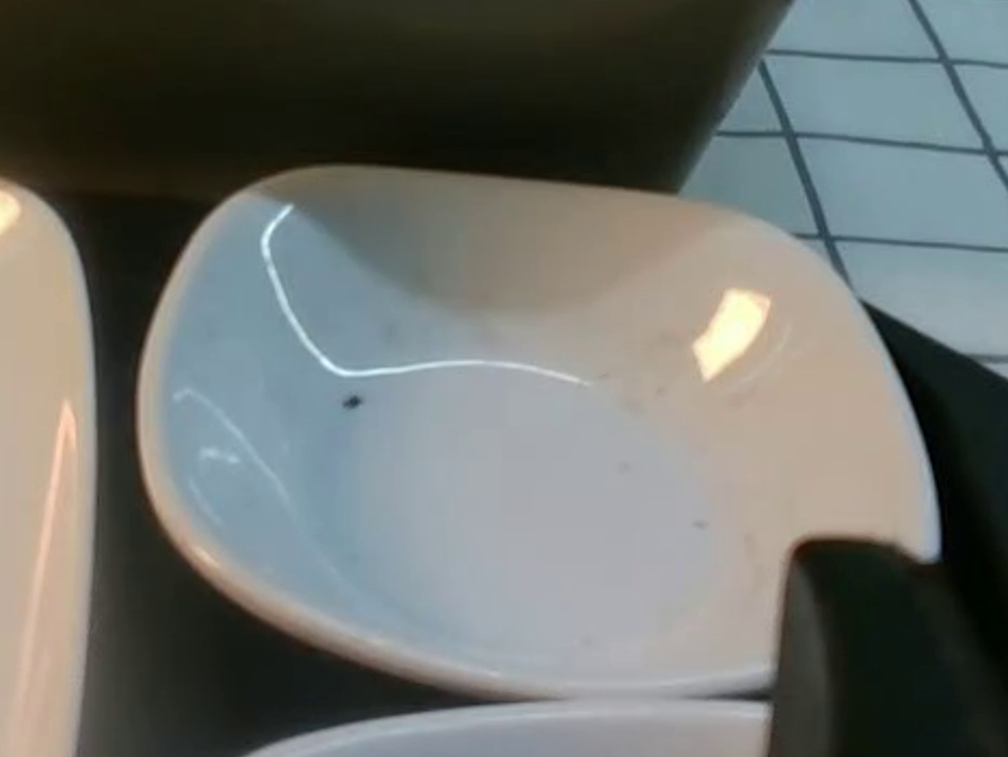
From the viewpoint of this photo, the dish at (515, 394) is 37.4 centimeters away.
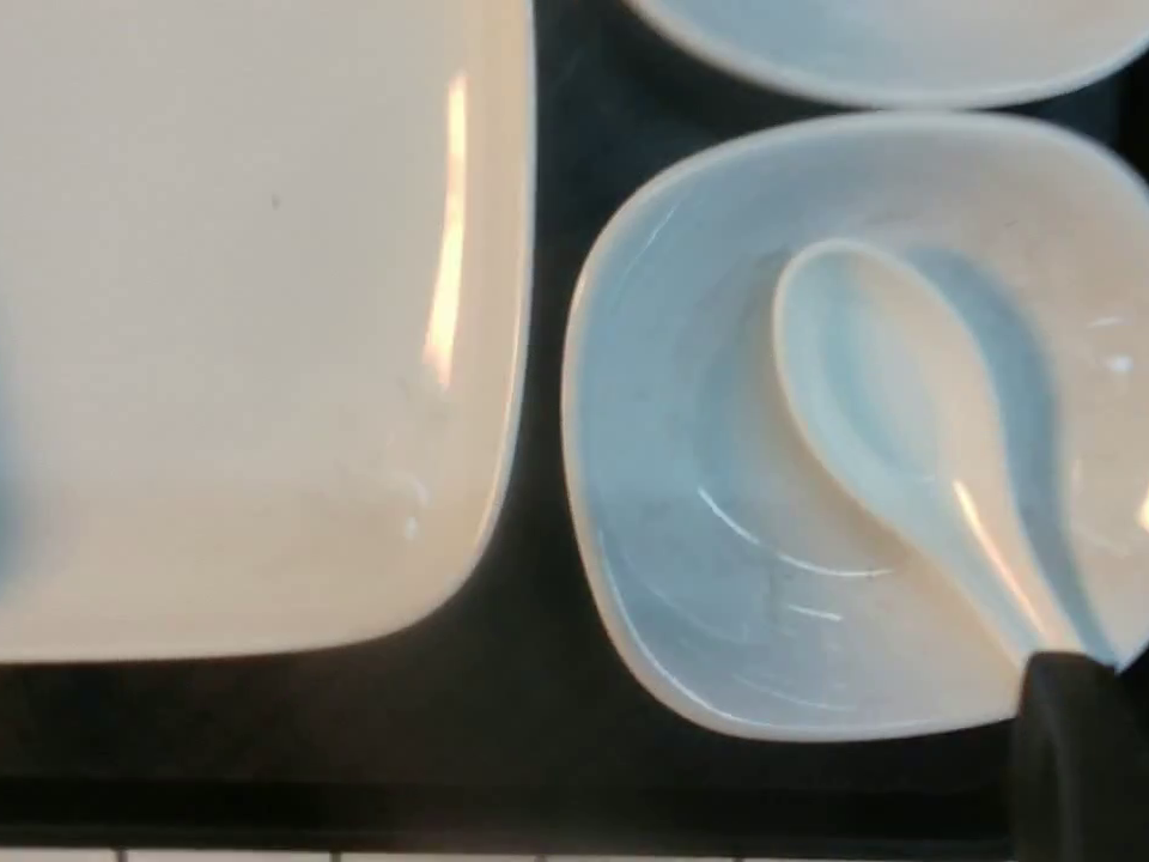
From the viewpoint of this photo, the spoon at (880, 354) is 24.5 centimeters away.
